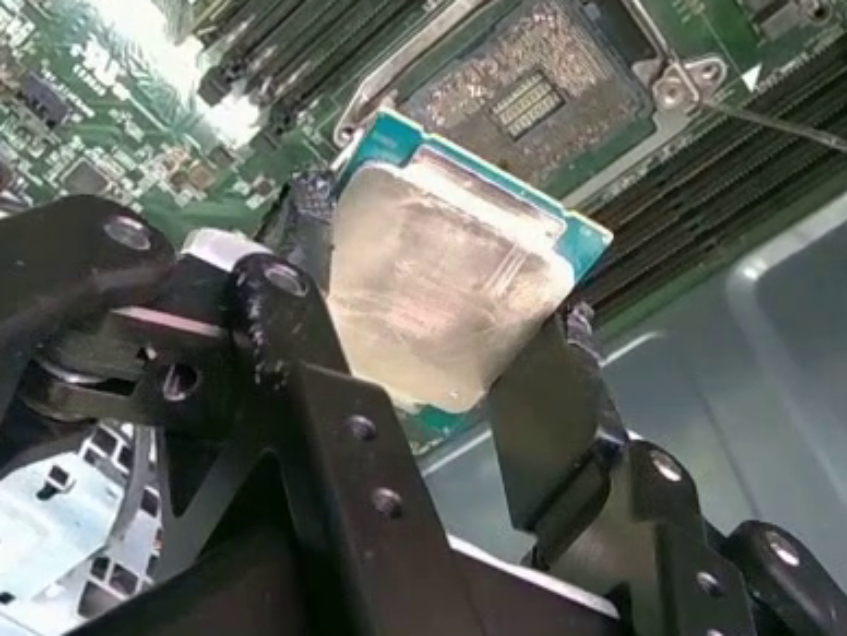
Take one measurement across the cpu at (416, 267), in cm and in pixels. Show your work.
Actual size: about 4.0 cm
Edges: (333, 220), (531, 332)
Size in the image = sqrt((531 - 333)^2 + (332 - 220)^2) = 227 px
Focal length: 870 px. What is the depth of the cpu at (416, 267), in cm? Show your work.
Depth = focal length * actual size / size in the image = 870 * 4.0 / 227 = 15.3 cm
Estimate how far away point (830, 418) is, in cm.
23.2
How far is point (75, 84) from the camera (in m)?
0.26
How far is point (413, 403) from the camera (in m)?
0.16
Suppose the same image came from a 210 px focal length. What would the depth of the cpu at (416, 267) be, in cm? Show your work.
Depth = focal length * actual size / size in the image = 210 * 4.0 / 227 = 3.7 cm
